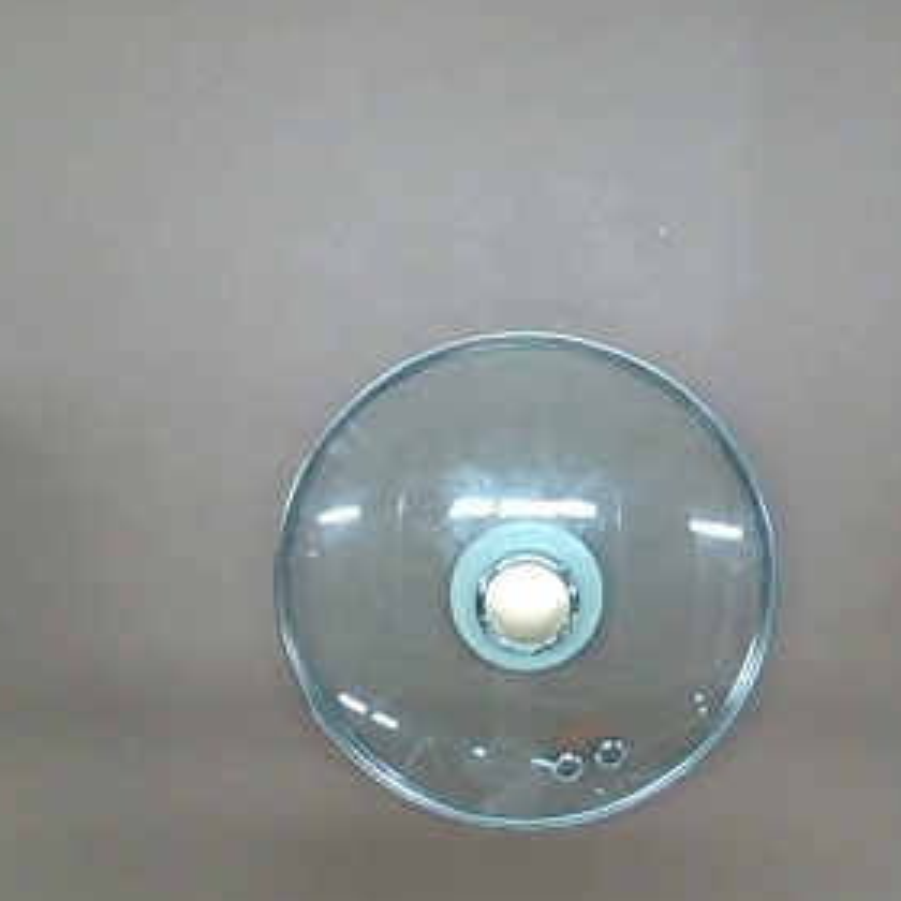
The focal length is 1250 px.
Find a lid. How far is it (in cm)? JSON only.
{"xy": [526, 538], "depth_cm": 57.5}
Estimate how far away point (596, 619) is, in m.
0.57
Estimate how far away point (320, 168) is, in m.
0.59
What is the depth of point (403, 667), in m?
0.61
